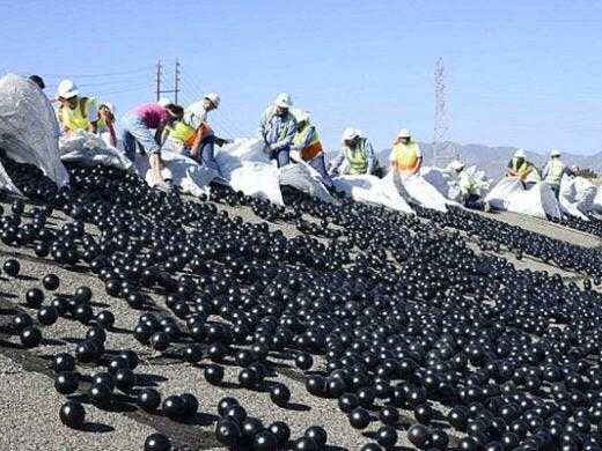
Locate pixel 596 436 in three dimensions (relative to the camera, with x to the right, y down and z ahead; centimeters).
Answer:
(163, 117, 449)

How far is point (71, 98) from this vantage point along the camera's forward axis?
12.6m

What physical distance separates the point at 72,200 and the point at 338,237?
10.9 feet

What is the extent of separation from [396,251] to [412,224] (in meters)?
3.04

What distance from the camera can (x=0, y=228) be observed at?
6.76m

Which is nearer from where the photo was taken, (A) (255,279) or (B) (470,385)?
(B) (470,385)

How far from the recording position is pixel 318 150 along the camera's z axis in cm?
1489

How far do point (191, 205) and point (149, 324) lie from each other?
17.4 feet

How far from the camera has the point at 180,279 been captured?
6.31 meters

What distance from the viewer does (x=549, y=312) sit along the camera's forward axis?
7.73m

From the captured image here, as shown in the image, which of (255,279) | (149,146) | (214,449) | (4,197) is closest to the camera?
(214,449)

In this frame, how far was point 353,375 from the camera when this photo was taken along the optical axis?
462 cm

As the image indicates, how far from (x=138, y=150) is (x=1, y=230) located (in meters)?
5.58

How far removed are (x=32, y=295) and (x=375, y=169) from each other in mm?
13194

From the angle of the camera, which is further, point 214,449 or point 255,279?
point 255,279

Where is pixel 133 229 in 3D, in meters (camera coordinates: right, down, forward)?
(-1.48, 0.04, 7.46)

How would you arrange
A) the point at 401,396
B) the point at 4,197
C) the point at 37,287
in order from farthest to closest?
the point at 4,197, the point at 37,287, the point at 401,396

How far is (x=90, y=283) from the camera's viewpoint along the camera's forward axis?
19.4ft

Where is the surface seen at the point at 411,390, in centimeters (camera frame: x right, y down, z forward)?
(61, 91, 452)

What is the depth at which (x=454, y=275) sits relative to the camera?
8.70 metres

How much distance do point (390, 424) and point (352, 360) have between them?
2.45 ft

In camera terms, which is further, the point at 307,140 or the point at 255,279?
the point at 307,140

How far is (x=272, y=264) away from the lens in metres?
7.53
